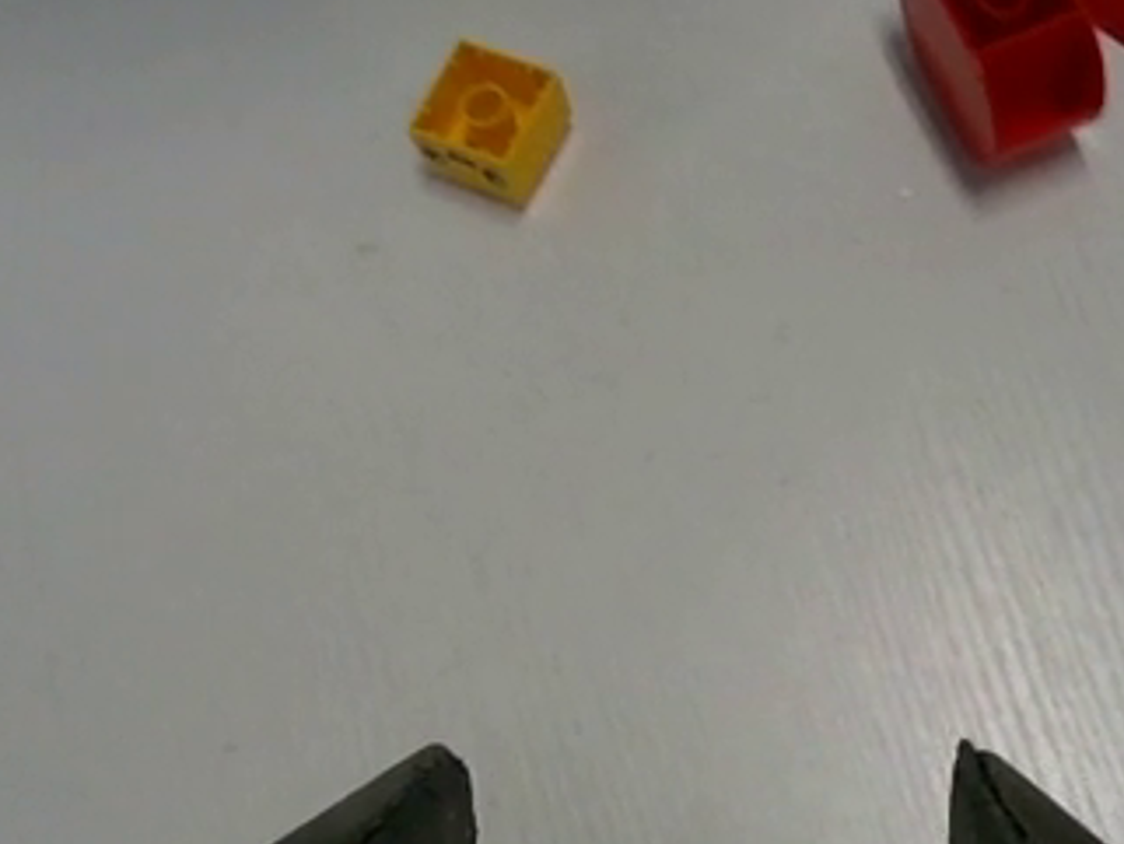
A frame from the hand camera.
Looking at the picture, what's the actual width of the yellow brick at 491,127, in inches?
1.5in.

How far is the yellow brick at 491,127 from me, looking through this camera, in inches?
14.6in.

